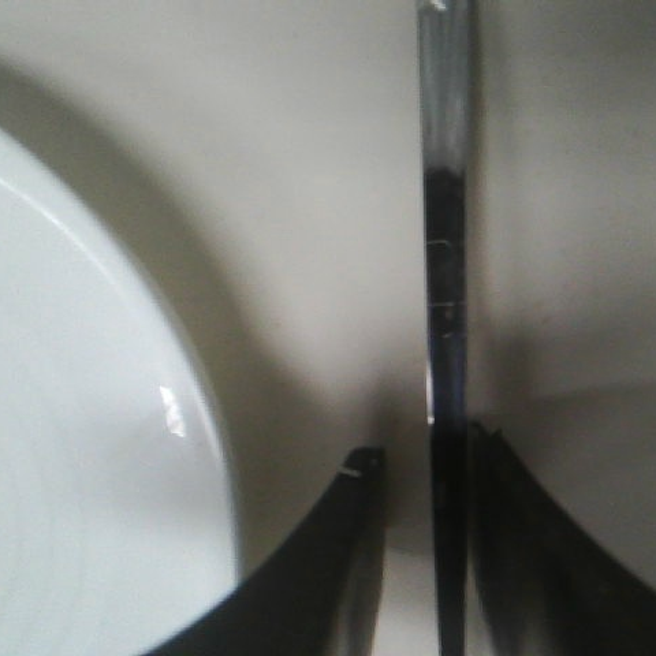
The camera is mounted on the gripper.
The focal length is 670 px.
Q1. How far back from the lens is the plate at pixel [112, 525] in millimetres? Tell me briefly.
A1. 130 millimeters from the camera.

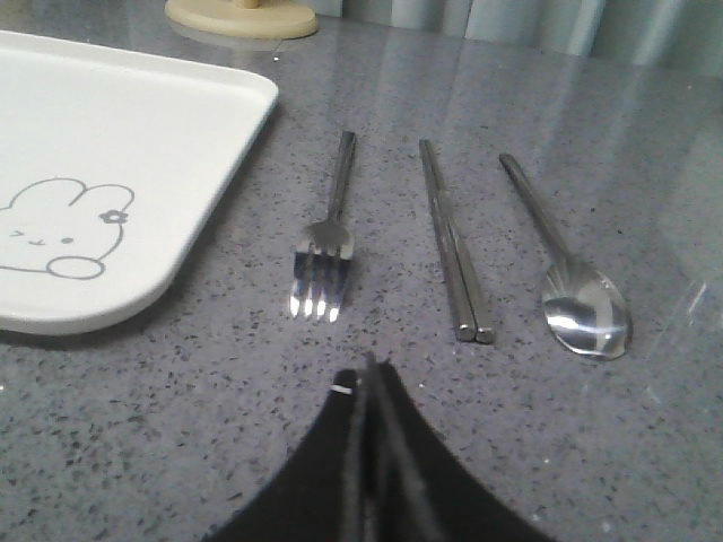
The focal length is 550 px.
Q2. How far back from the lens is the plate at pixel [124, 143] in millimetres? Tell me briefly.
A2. 301 millimeters from the camera.

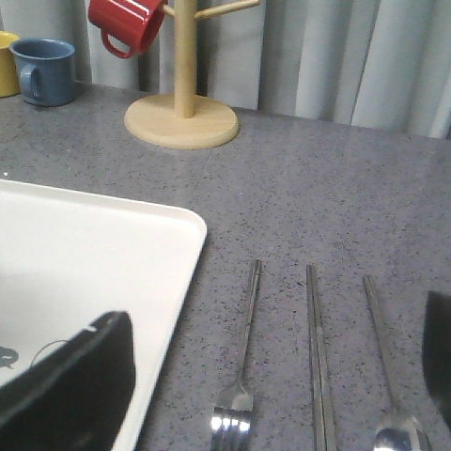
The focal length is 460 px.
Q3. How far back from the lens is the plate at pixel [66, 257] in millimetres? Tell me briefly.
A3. 393 millimeters from the camera.

